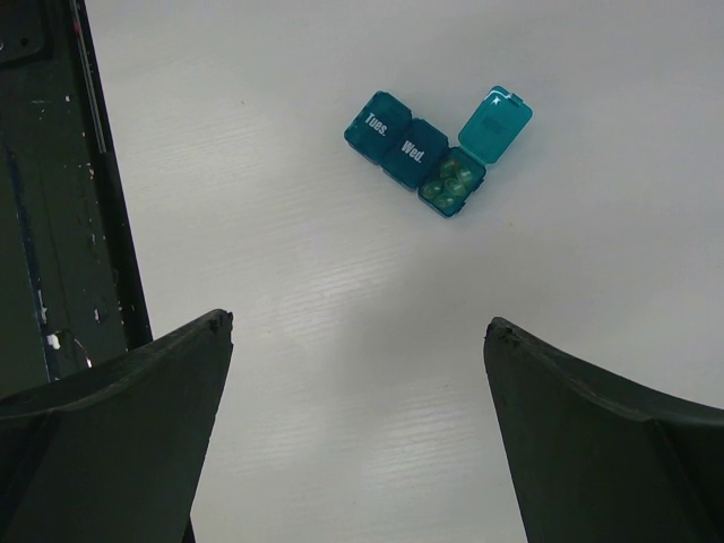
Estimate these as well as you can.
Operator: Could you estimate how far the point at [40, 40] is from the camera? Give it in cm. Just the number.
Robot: 31.4
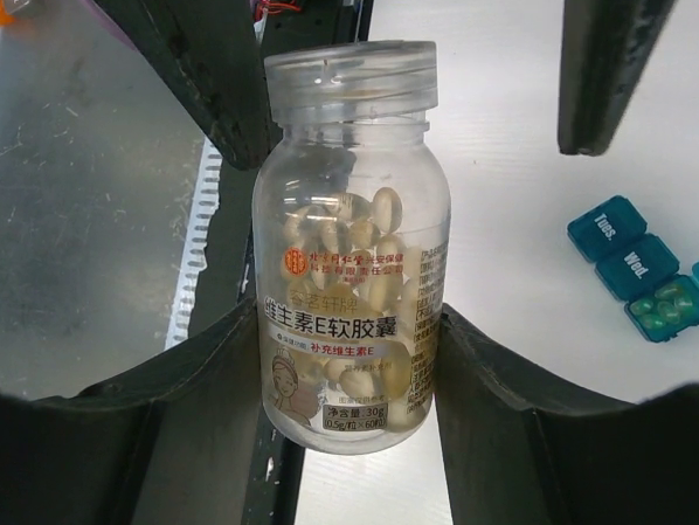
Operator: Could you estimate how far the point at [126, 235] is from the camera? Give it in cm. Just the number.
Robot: 43.5
